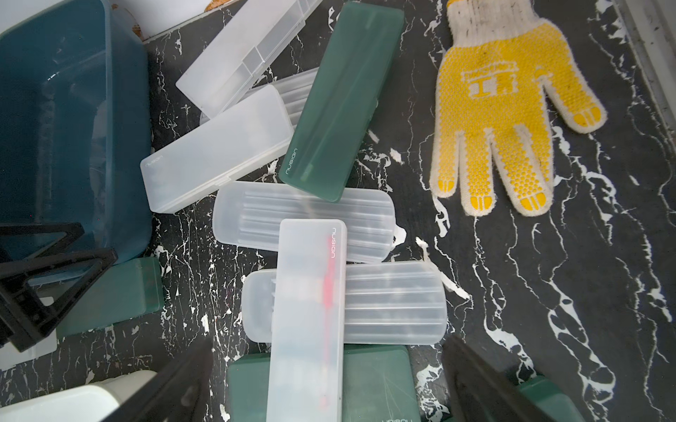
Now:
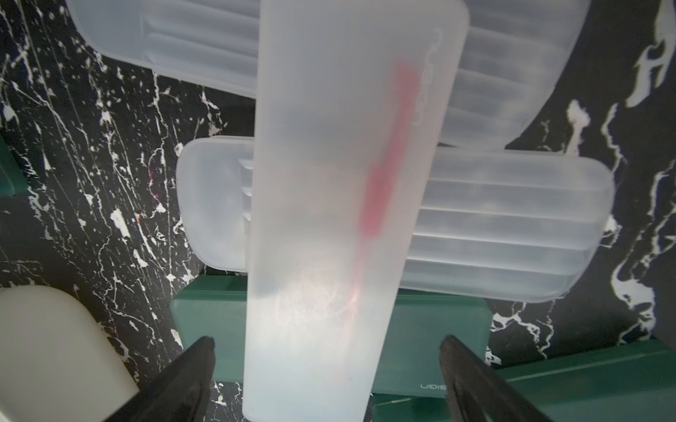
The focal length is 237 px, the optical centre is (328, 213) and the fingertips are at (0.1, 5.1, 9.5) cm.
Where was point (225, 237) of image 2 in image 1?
[261, 324]
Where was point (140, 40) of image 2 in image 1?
[236, 235]
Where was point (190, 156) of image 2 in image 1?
[248, 280]
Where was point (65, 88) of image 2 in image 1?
[197, 255]
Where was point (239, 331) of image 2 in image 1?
[265, 386]
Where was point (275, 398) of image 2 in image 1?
out of view
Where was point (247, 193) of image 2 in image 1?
[273, 295]
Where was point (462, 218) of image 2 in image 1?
[387, 297]
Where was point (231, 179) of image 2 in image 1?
[266, 290]
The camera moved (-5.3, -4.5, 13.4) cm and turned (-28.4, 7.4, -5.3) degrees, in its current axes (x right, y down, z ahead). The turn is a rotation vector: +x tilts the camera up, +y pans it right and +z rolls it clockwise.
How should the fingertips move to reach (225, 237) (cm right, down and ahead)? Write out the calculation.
In image 1: (261, 324)
Lens distortion: small, but non-square pixels can throw off triangulation
Estimated depth ≈ 14.2 cm
Right of the camera = (x − centre x) × depth / focal length = (225 − 328) × 14.2 / 237 = -6.2 cm
Down from the camera = (y − centre y) × depth / focal length = (237 − 213) × 14.2 / 237 = 1.4 cm
From the fingertips = (right, down, depth) − fingertips = (-6.2, 1.4, 14.2) − (0.1, 5.1, 9.5) = (-6.3, -3.7, 4.7) cm
Between the fingers? no
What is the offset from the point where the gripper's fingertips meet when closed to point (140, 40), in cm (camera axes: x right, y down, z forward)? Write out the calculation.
In image 1: (236, 235)
Lens distortion: small, but non-square pixels can throw off triangulation
Estimated depth ≈ 11.4 cm
Right of the camera ≈ -9.0 cm
Down from the camera ≈ -7.8 cm
From the fingertips = (right, down, depth) − fingertips = (-9.0, -7.8, 11.4) − (0.1, 5.1, 9.5) = (-9.1, -12.9, 1.9) cm
Between the fingers? no
